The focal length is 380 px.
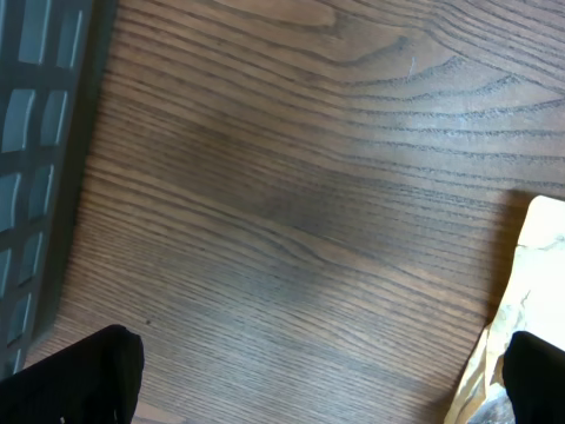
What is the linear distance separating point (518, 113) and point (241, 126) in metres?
0.16

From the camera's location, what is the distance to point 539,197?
0.21 meters

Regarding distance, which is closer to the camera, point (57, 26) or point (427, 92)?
point (57, 26)

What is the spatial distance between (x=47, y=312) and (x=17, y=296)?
2.30 inches

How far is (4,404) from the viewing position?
0.06 metres

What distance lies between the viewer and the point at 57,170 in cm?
20.4

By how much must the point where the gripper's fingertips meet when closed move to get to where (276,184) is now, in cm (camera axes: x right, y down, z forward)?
(-1.2, -5.1, 13.6)

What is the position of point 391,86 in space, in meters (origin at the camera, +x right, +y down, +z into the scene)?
(0.061, -0.070, 0.209)

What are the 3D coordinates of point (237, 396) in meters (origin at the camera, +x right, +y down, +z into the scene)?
(-0.031, 0.128, 0.269)

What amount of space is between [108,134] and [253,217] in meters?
0.10

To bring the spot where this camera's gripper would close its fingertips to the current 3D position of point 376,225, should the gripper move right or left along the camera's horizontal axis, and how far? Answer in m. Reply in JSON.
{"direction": "right", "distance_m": 0.048}

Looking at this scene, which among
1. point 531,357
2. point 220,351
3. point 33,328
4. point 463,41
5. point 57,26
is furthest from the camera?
point 220,351

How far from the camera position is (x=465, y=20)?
19.5cm

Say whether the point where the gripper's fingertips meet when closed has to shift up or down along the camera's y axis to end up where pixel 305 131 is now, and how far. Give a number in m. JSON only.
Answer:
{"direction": "up", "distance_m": 0.081}

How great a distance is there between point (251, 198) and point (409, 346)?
13.9 cm

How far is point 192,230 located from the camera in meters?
0.25

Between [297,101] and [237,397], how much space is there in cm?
20.3

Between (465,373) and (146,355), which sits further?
(146,355)

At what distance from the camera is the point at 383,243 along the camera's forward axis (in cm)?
22.9

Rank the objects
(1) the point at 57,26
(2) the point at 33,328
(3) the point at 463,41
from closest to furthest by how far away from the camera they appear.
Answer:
(1) the point at 57,26, (3) the point at 463,41, (2) the point at 33,328

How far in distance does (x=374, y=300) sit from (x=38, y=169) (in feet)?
0.64

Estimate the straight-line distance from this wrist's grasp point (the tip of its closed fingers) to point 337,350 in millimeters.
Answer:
167

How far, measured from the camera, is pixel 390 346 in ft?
0.80

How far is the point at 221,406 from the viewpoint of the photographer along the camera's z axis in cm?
27.3

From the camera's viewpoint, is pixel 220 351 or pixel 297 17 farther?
pixel 220 351

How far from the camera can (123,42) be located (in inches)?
8.92

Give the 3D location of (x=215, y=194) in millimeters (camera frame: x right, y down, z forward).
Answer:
(-40, -10, 238)
